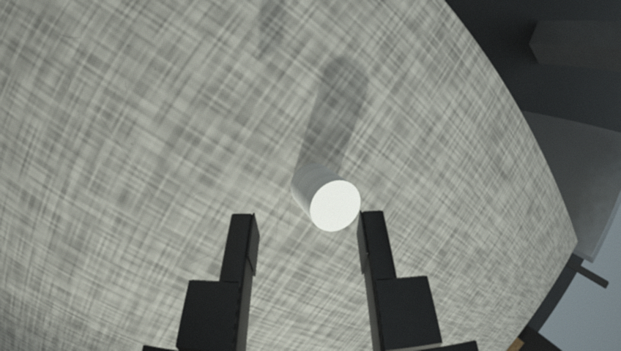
### Does pixel (16, 135) or pixel (266, 300) sit farther from the camera?
pixel (266, 300)

### Which is closer: pixel (135, 85), pixel (460, 12)?
pixel (135, 85)

### Is the cylinder located at (325, 197) nearer the camera than pixel (373, 107), or is it the reverse?
cylinder located at (325, 197)

